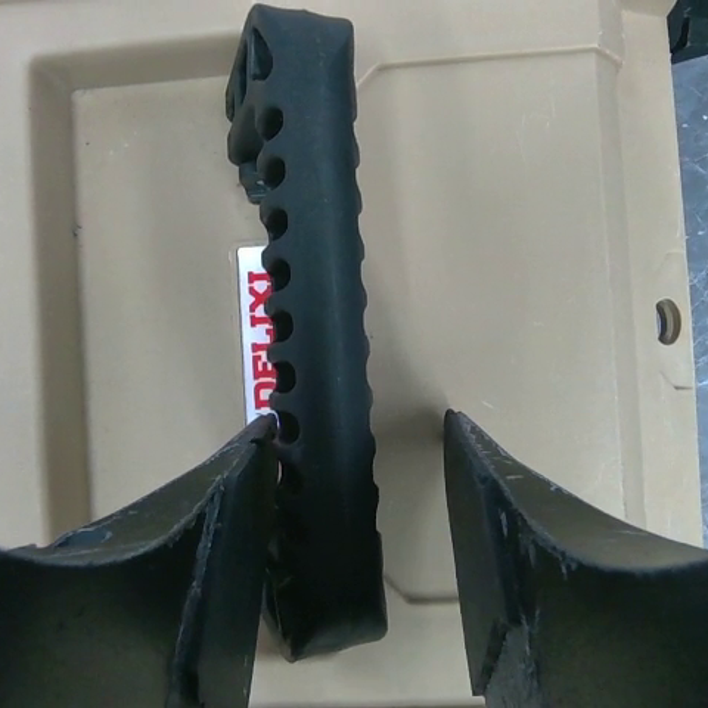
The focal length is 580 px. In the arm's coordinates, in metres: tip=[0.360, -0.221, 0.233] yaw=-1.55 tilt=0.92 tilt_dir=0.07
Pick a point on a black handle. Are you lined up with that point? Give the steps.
Black handle: pixel (291, 92)
Where the gripper would land, going straight down: (362, 431)
Gap right in the picture ≈ -0.013 m
Gap up in the picture ≈ 0.075 m
Picture right, in the arm's axes = (cos(yaw), sin(yaw)) = (cos(-1.55), sin(-1.55)) = (0.021, -1.000)
Picture up, in the arm's axes = (-sin(yaw), cos(yaw)) = (1.000, 0.021)
Move = gap right · picture right + gap up · picture up = -0.013 · (0.021, -1.000) + 0.075 · (1.000, 0.021) = (0.075, 0.015) m
Target = tip + move = (0.360, -0.221) + (0.075, 0.015) = (0.435, -0.206) m
Length of the move = √(0.075² + 0.015²) = 0.076 m
Lined up (within 0.02 m)? 0.076 ≥ 0.02, so no
